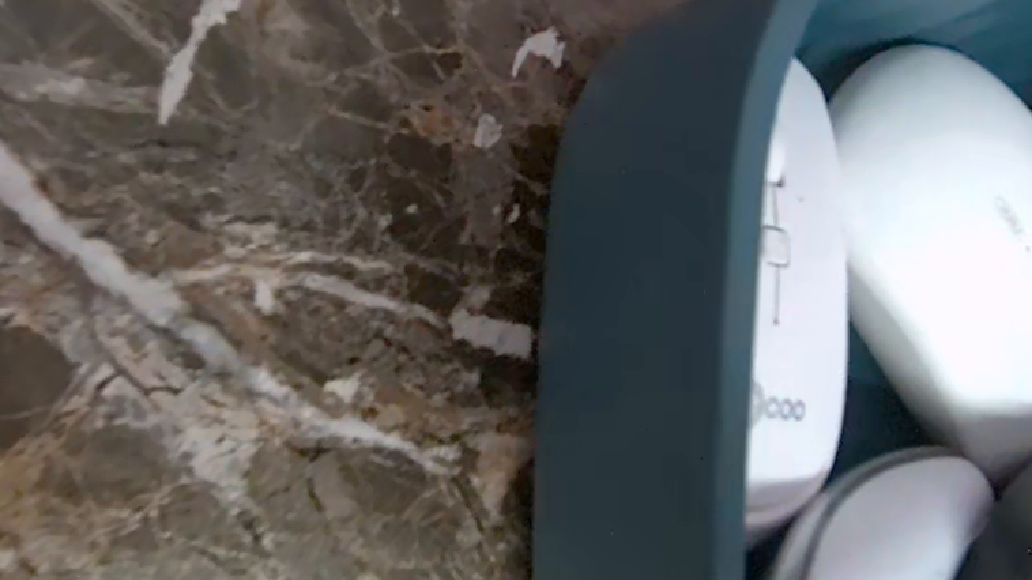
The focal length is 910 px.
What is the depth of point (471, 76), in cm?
16.9
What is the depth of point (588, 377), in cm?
14.8
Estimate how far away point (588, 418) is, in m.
0.15
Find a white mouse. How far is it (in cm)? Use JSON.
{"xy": [964, 206], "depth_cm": 18.8}
